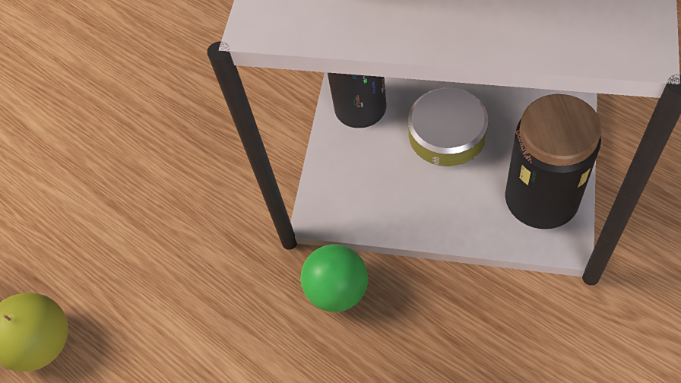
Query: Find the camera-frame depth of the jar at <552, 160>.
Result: around 67.2 centimeters
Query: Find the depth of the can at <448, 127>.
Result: around 81.4 centimeters
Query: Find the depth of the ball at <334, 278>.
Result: around 72.9 centimeters
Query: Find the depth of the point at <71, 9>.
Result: around 102.6 centimeters
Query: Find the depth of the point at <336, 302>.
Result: around 73.6 centimeters
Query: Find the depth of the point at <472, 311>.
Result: around 76.6 centimeters
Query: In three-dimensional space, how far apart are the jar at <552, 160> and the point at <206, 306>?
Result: around 37.6 centimeters
